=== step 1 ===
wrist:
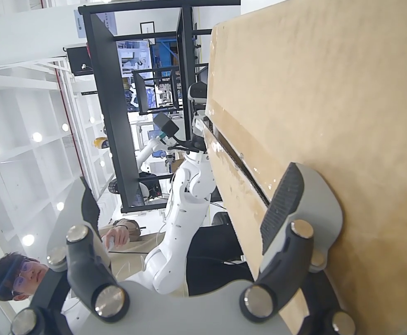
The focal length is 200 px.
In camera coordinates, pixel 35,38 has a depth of 3.167 m.
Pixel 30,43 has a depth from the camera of 3.181 m.
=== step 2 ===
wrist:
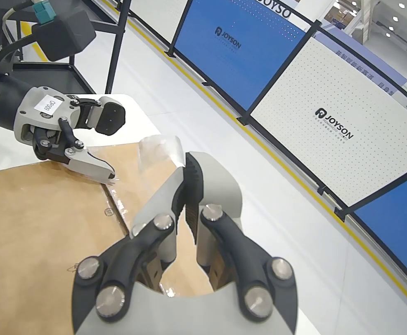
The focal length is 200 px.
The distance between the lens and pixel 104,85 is 1.584 m.
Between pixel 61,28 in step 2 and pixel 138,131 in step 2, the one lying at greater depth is pixel 138,131 in step 2.
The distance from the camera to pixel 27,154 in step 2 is 0.386 m.
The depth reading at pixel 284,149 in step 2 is 2.312 m.
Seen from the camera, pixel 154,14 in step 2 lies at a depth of 2.581 m.
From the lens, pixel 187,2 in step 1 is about 0.643 m away.
